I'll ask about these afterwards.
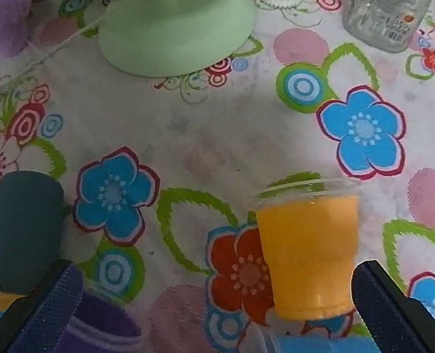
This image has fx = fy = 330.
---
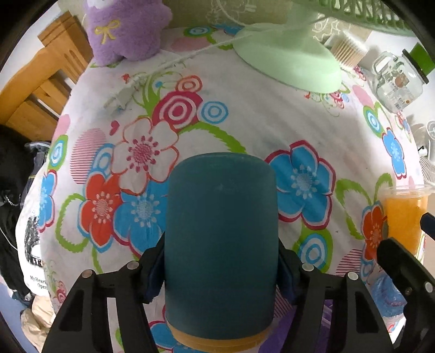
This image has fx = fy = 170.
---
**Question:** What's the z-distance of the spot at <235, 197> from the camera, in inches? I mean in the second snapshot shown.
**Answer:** 3.1 inches.

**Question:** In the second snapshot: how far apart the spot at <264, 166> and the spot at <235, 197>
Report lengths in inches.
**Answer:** 1.0 inches.

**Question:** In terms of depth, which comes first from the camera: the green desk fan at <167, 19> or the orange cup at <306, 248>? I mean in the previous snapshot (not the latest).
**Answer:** The orange cup.

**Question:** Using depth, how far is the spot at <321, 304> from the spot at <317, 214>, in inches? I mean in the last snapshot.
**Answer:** 4.0 inches.

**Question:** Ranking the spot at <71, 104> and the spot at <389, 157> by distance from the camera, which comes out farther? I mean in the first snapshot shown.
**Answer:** The spot at <71, 104>.

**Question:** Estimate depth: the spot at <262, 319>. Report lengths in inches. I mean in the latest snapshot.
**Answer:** 2.6 inches.

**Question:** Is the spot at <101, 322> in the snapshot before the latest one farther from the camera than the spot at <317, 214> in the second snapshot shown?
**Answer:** Yes.

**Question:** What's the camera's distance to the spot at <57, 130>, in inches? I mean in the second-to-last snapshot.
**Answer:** 11.5 inches.

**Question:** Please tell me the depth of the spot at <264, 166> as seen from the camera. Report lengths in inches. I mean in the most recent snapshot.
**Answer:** 3.5 inches.

